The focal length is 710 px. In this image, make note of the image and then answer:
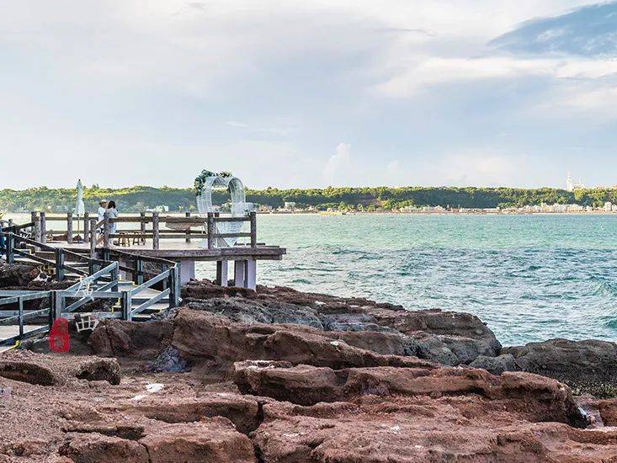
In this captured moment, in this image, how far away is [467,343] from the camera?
13.5 metres

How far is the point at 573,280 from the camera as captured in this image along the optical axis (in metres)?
45.2

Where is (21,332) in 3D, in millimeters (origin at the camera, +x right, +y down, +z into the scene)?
(-4253, 1492, 10412)

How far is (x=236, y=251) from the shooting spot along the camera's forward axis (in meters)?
23.1

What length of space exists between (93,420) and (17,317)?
18.7 feet

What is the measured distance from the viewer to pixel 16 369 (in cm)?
703

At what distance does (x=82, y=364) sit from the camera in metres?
7.59

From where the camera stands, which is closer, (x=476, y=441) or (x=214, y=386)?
(x=476, y=441)

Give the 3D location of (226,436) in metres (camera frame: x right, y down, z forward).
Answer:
(-0.64, 1.61, 5.59)

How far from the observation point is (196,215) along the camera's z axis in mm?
25801

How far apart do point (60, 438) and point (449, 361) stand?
835 cm

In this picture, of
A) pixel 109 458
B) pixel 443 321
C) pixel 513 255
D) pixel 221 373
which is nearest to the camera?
pixel 109 458

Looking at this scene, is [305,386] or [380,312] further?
[380,312]

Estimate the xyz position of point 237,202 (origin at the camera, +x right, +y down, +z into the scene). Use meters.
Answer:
(-2.87, -1.17, 28.69)

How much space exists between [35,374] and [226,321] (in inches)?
141

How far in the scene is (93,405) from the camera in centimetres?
608

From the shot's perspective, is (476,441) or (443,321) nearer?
(476,441)

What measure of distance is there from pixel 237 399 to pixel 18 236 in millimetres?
12316

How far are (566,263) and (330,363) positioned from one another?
57.0 meters

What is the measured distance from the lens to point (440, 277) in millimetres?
48847

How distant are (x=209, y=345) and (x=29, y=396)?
360 centimetres

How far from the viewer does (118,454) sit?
16.9 ft

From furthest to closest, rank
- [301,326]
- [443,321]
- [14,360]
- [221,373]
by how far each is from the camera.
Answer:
[443,321] > [301,326] > [221,373] > [14,360]
